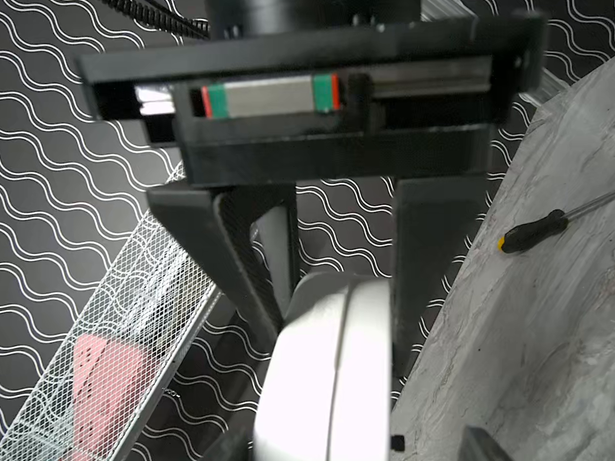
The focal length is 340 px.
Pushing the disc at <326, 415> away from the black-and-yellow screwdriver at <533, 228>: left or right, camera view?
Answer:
left
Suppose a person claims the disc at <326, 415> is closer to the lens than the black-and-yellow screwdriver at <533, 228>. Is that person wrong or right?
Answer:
right
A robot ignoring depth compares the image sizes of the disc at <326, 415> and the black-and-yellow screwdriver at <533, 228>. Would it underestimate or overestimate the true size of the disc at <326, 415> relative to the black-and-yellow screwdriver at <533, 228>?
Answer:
overestimate
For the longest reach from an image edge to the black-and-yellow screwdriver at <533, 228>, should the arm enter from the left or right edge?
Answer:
left
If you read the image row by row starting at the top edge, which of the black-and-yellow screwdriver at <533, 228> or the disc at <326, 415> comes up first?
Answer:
the black-and-yellow screwdriver
